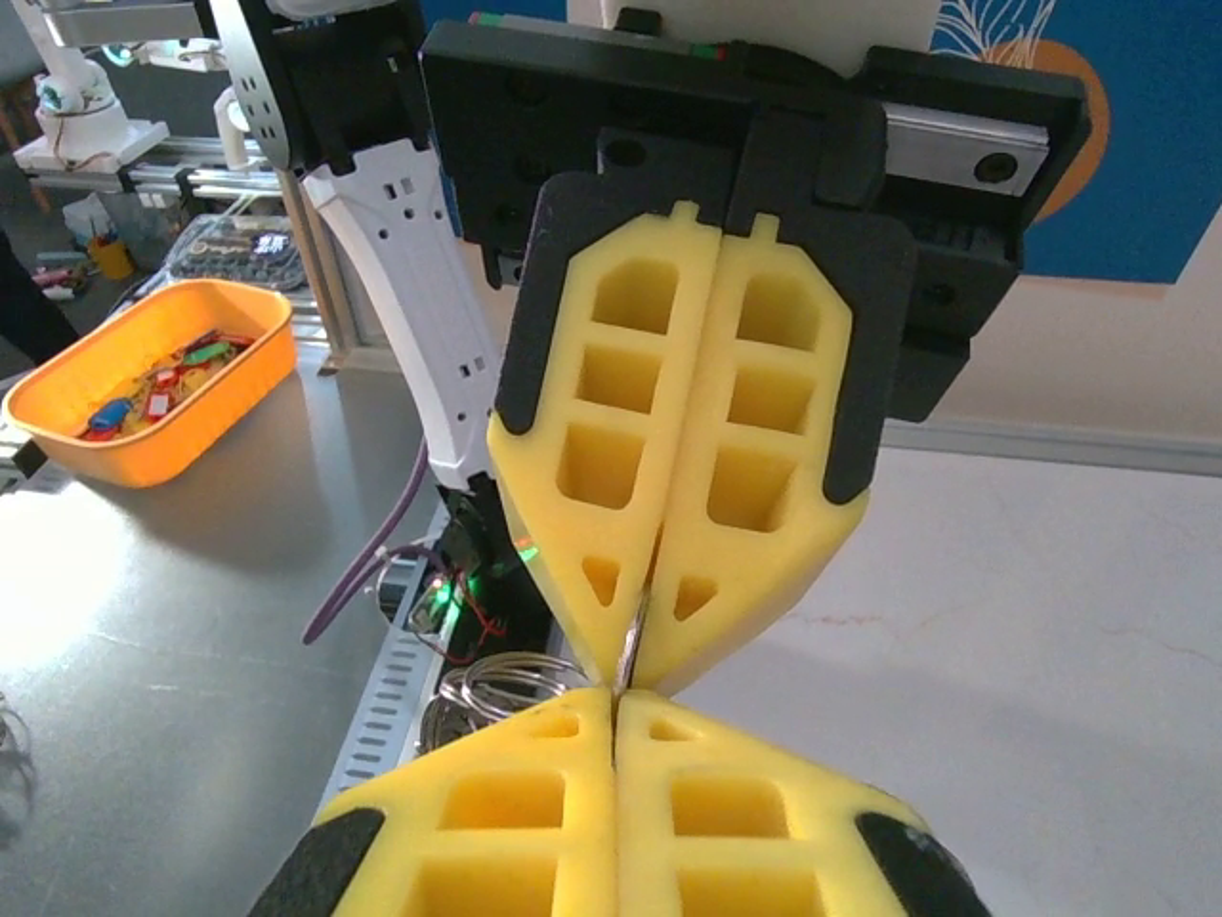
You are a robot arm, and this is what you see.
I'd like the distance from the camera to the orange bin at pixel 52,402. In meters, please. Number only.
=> 0.672
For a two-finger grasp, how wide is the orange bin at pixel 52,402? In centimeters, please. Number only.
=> 24.4
